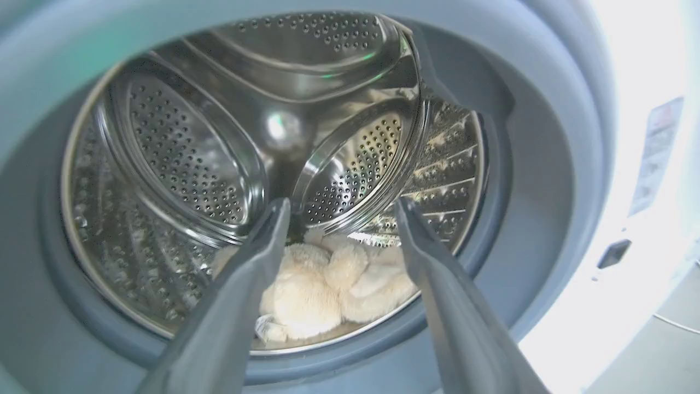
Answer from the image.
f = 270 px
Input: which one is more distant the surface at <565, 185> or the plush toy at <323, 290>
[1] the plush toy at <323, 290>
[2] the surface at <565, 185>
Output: [1]
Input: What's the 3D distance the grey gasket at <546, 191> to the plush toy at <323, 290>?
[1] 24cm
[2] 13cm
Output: [1]
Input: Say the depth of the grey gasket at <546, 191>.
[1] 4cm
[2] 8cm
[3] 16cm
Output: [3]
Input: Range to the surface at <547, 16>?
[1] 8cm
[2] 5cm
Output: [1]
